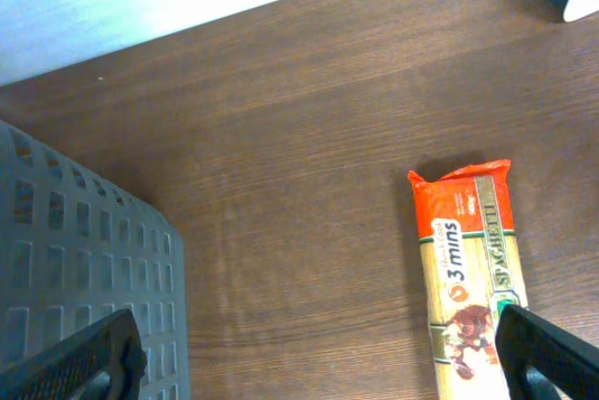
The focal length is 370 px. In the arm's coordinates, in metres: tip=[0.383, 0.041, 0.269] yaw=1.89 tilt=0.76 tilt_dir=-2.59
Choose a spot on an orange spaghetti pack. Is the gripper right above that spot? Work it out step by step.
Orange spaghetti pack: at (465, 216)
Where the gripper would land: (379, 309)
Error right in the picture ≈ 0.081 m
Error up in the picture ≈ 0.081 m
Picture right, in the arm's axes = (cos(yaw), sin(yaw)) = (cos(1.89), sin(1.89)) = (-0.314, 0.949)
Picture up, in the arm's axes = (-sin(yaw), cos(yaw)) = (-0.949, -0.314)
Move = error right × picture right + error up × picture up = 0.081 × (-0.314, 0.949) + 0.081 × (-0.949, -0.314) = (-0.102, 0.051) m
Goal = tip + move = (0.383, 0.041) + (-0.102, 0.051) = (0.281, 0.092) m
Distance to move = √((-0.102)² + 0.051²) = 0.114 m
Lined up (within 0.02 m)? 0.114 ≥ 0.02, so no
